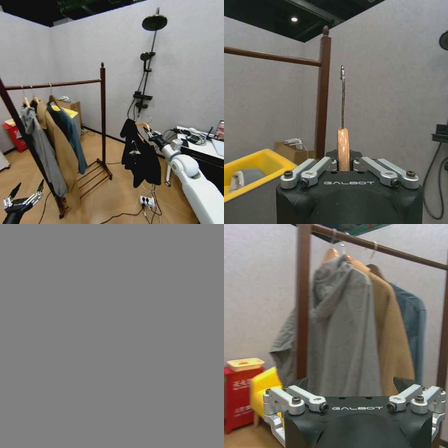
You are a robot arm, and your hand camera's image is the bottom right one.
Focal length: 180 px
Prompt: Can you tell how far the spot at <293, 362> is from the camera?
1: 2.15 m
2: 3.69 m
3: 0.73 m
4: 1.25 m
Response: 3

Prompt: which one is more distant the grey hoodie near <341, 331> or the spot at <383, 257>
1: the spot at <383, 257>
2: the grey hoodie near <341, 331>
Response: 1

Prompt: I want to know how far the spot at <242, 423> is from the camera.
1: 2.48 m
2: 1.76 m
Response: 2

Prompt: How far off is the spot at <293, 362> from the grey hoodie near <341, 331>?
1: 0.45 m
2: 0.30 m
3: 0.14 m
4: 0.20 m
Response: 2

Prompt: Is the spot at <288, 257> less than 5 m from the camera?
1: No
2: Yes
Response: 2

Prompt: Depth to the spot at <430, 263>, please.
1: 0.50 m
2: 0.81 m
3: 1.29 m
Response: 2

